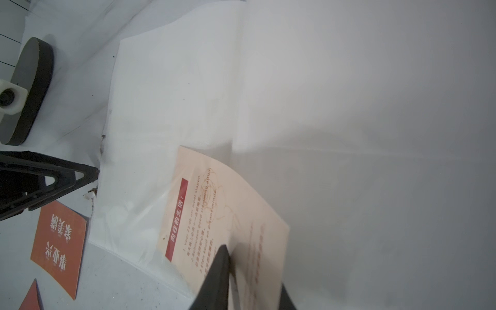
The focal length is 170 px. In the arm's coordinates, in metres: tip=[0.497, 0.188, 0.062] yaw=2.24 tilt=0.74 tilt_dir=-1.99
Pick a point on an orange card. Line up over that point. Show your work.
Orange card: at (61, 229)
Where the gripper would land: (242, 254)
Gap right in the picture ≈ -0.316 m
Gap up in the picture ≈ -0.025 m (as if seen from straight overhead; perspective puts the point's pixel above the landing spot)
Picture right, in the arm's axes = (cos(yaw), sin(yaw)) = (cos(2.24), sin(2.24)) = (-0.620, 0.784)
Picture up, in the arm's axes = (-sin(yaw), cos(yaw)) = (-0.784, -0.620)
Move = gap right × picture right + gap up × picture up = -0.316 × (-0.620, 0.784) + (-0.025) × (-0.784, -0.620) = (0.216, -0.232) m
Target = tip + move = (0.497, 0.188) + (0.216, -0.232) = (0.713, -0.044) m
Length of the move = √(0.216² + (-0.232)²) = 0.317 m
Lined up before the move (within 0.02 m)? 0.317 ≥ 0.02, so no
